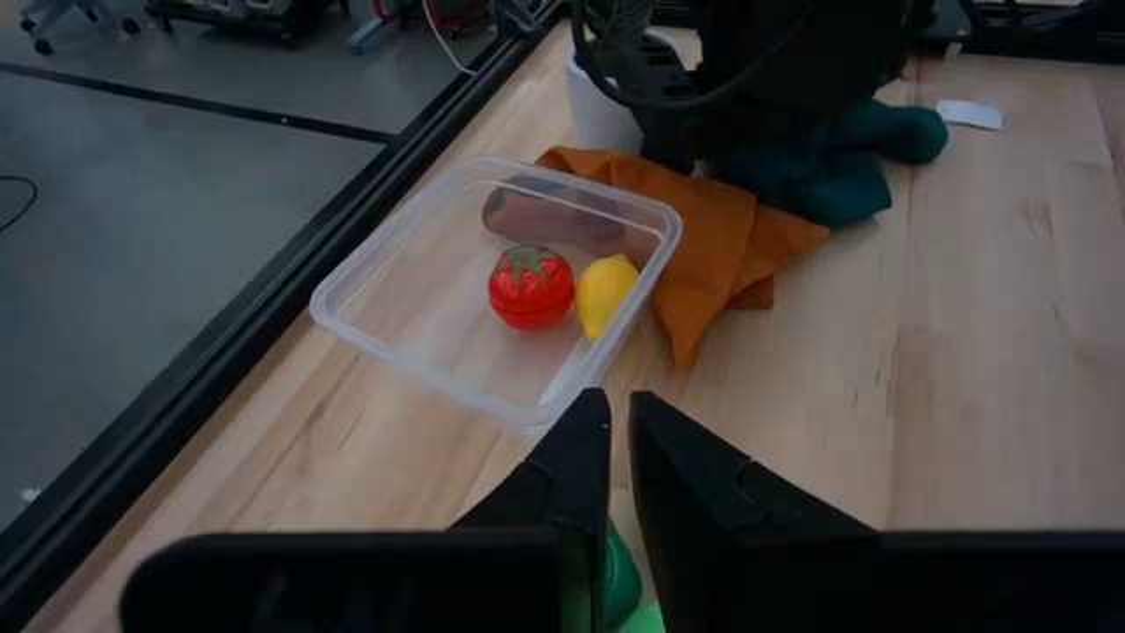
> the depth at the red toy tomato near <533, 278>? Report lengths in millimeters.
340 mm
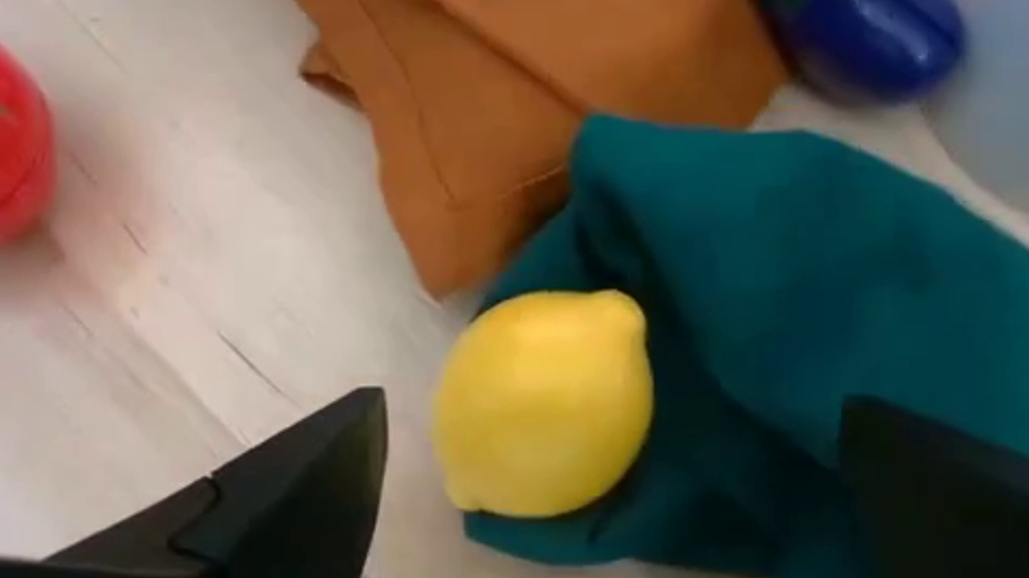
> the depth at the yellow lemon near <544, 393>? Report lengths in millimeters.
131 mm
